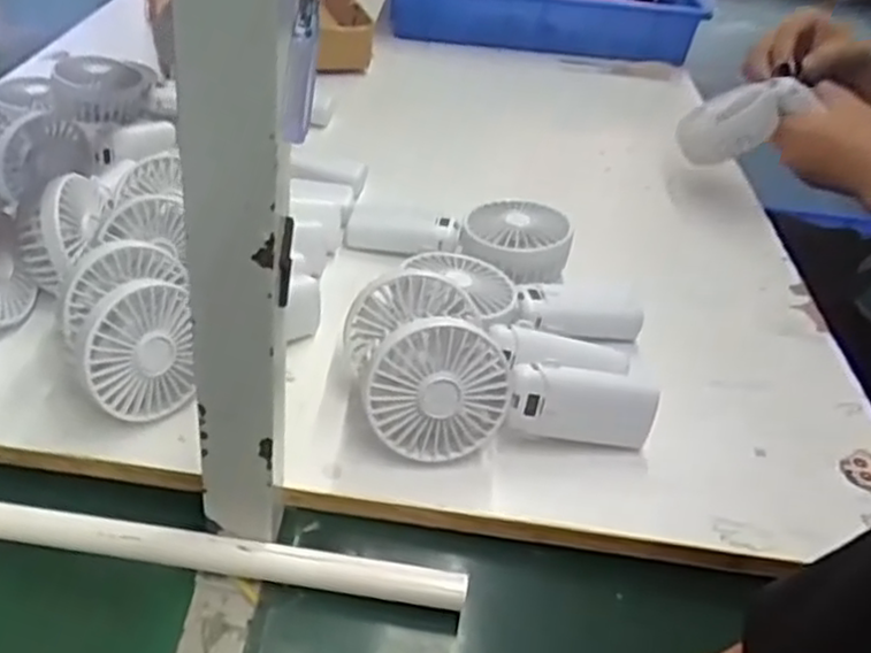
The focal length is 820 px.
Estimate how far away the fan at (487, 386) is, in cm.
51.0
